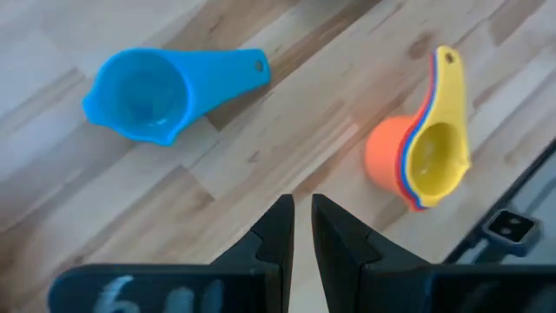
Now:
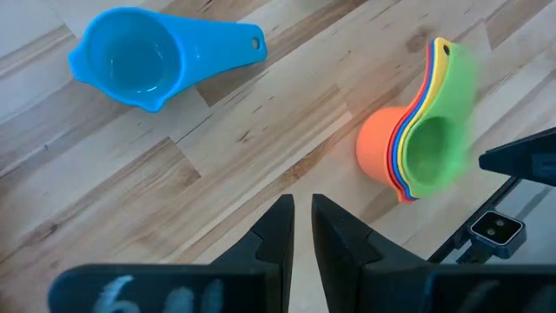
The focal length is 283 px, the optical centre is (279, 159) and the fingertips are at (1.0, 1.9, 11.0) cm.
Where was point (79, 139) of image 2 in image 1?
[96, 175]
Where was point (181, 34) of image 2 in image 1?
[186, 68]
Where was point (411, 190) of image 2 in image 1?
[419, 196]
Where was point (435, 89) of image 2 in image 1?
[439, 98]
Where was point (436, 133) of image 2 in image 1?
[440, 138]
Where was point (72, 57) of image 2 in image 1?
[85, 102]
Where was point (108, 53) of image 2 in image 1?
[118, 93]
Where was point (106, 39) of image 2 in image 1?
[116, 80]
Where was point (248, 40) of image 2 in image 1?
[252, 65]
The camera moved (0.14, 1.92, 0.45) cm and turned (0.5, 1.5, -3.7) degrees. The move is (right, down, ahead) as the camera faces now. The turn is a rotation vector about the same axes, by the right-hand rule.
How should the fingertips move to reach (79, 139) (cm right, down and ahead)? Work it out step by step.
Same point in image 1: (96, 175)
Lens distortion: small
Corrected for the turn = (96, 175) rotated by (-0.5, -1.5, 3.7) degrees = (84, 165)
Parallax in y = 165 - 139 = 26 px
Pixels from centre = 165 - 159 = 6 px
Depth = (focal length * move down - pixels from centre * move ahead) / parallax = (283 * 1.92 - 6 * 0.45) / 26 = (543.36 - 2.7) / 26 = 540.66 / 26 = 20.8 cm
Right of the camera ≈ -14.9 cm
Down from the camera ≈ -1.5 cm
Offset = (right, down, depth) - fingertips = (-14.9, -1.5, 20.8) - (1.0, 1.9, 11.0) = (-15.9, -3.4, 9.8) cm
Would closing now pinch that exact spot? no
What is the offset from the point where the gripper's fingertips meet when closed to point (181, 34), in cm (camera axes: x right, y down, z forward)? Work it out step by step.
Same point in image 1: (186, 68)
Lens distortion: small
Corrected for the turn = (186, 68) rotated by (-0.5, -1.5, 3.7) degrees = (184, 64)
Parallax in y = 64 - 34 = 30 px
Pixels from centre = 64 - 159 = -95 px
Depth = (focal length * move down - pixels from centre * move ahead) / parallax = (283 * 1.92 - (-95) * 0.45) / 30 = (543.36 - (-42.75)) / 30 = 586.11 / 30 = 19.5 cm
Right of the camera ≈ -6.9 cm
Down from the camera ≈ -8.7 cm
Offset = (right, down, depth) - fingertips = (-6.9, -8.7, 19.5) - (1.0, 1.9, 11.0) = (-7.9, -10.6, 8.5) cm
Would closing now pinch that exact spot? no
